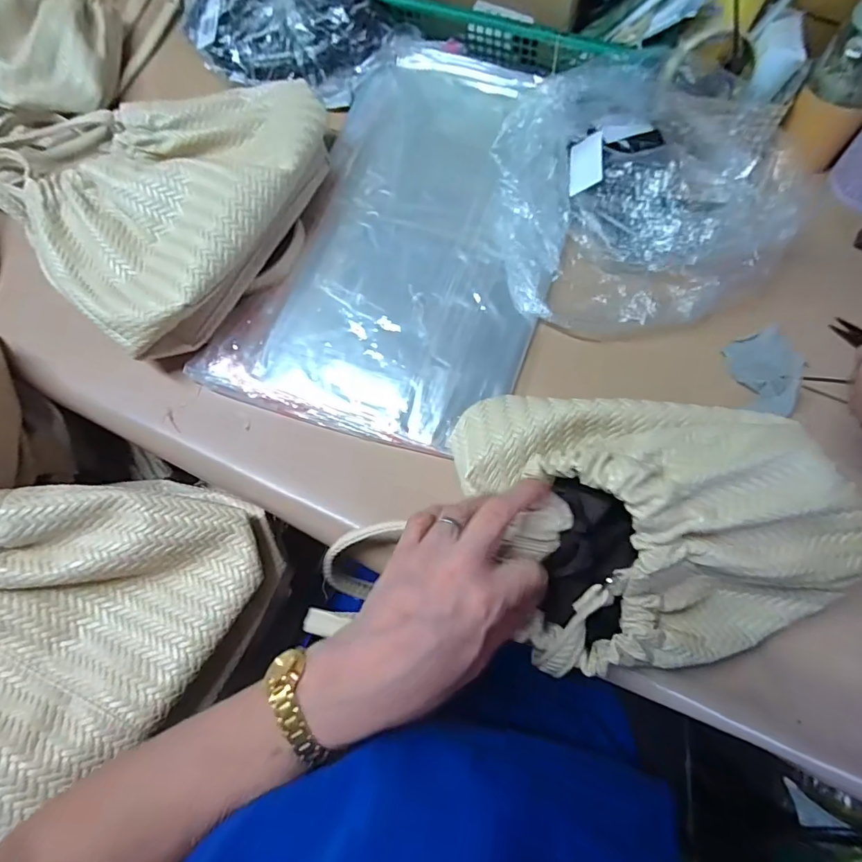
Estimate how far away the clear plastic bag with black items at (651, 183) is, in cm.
43.7
